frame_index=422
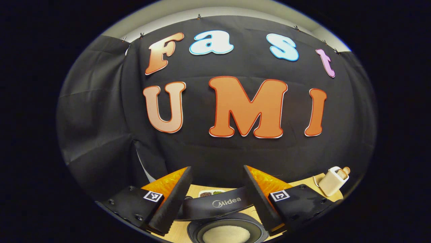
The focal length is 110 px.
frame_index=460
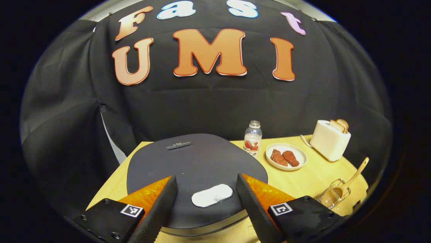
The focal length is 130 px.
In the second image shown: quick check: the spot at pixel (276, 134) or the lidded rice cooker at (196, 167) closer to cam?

The lidded rice cooker at (196, 167).

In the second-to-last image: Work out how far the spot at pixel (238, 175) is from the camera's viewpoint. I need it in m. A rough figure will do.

~0.55 m.

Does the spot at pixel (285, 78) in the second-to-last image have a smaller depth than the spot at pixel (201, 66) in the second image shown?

Yes.

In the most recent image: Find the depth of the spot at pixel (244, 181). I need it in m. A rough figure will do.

~0.12 m.

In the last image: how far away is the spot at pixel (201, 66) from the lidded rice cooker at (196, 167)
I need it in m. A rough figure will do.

~0.54 m.

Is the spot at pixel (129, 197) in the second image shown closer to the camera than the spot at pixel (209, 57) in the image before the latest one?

Yes.

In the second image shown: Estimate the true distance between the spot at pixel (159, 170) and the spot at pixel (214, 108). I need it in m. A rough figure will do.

~0.51 m.

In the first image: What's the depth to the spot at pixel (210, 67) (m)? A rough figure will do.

~0.45 m.

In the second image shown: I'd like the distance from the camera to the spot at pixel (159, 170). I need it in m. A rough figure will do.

~0.16 m.

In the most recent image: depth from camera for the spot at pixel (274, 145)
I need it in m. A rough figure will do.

~0.57 m.

